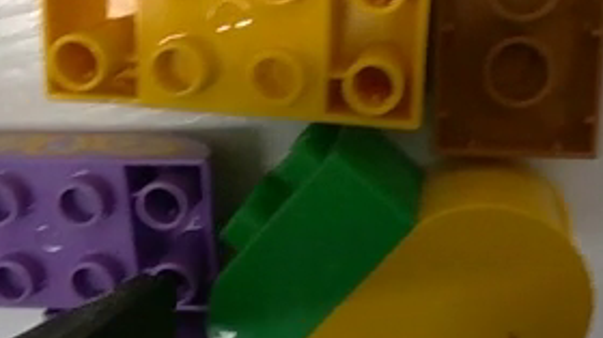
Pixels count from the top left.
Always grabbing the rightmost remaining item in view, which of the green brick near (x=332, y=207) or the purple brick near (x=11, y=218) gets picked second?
the purple brick
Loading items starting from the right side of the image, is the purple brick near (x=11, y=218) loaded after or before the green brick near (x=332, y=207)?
after
